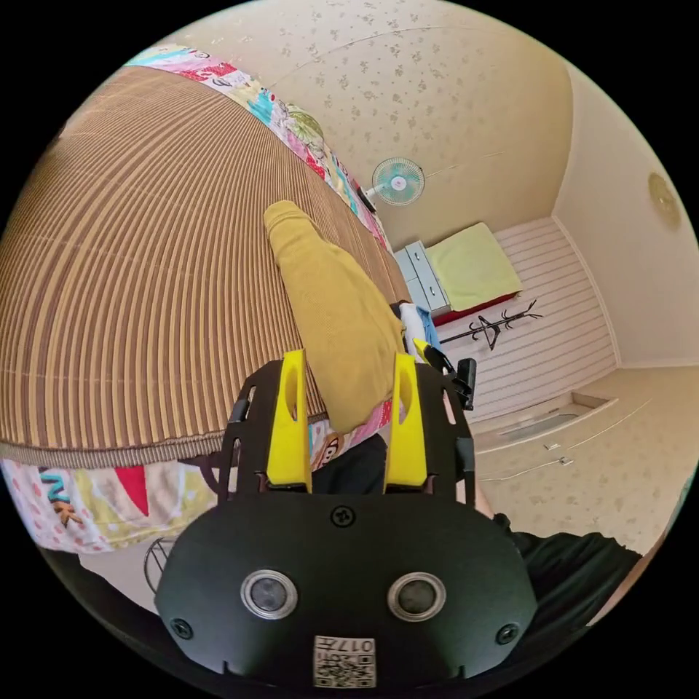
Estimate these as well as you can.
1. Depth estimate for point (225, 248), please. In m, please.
0.204 metres
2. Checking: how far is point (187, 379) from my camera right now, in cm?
13.9 centimetres
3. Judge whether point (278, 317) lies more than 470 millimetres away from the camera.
no
